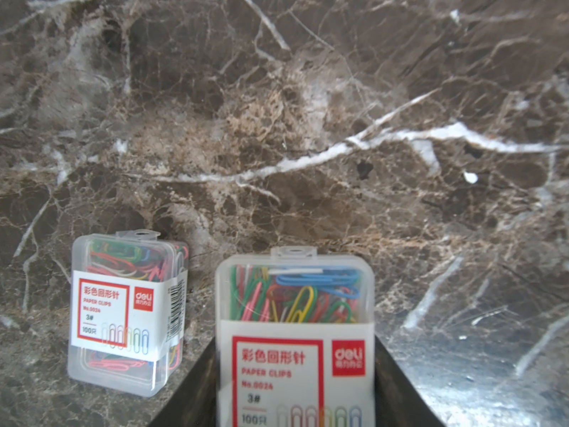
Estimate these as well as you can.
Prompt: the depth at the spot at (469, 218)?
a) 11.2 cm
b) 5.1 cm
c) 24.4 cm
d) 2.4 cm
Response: a)

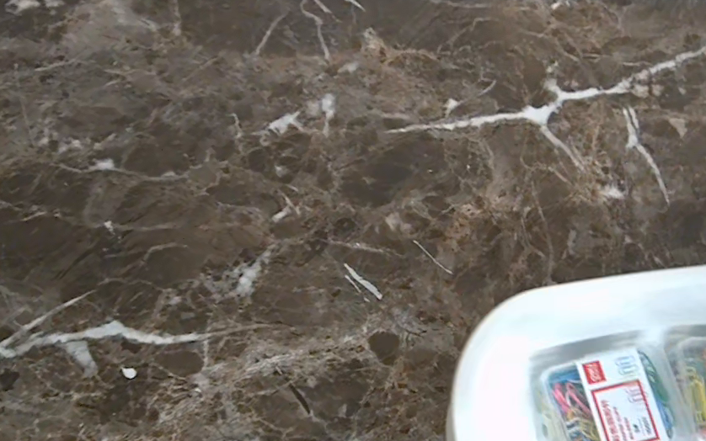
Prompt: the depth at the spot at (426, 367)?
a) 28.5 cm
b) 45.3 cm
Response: a)

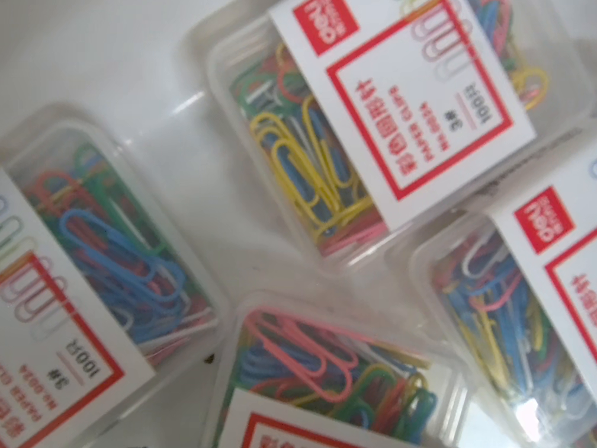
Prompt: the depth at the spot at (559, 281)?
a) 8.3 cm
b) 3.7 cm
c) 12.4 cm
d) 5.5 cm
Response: a)

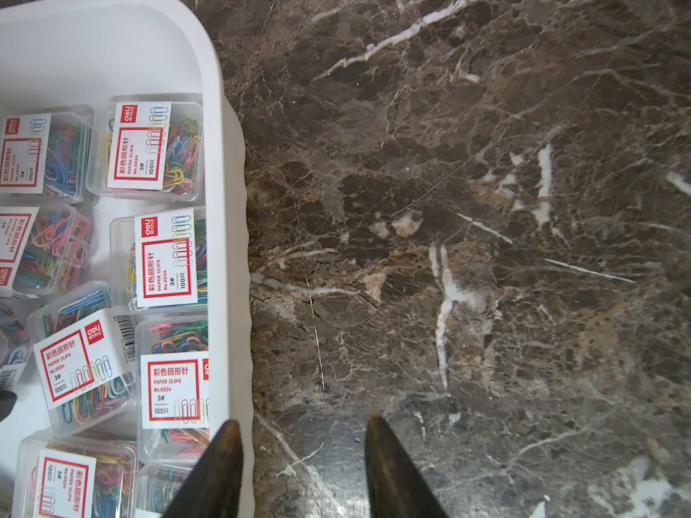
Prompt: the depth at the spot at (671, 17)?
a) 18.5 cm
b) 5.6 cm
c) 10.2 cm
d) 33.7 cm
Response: a)

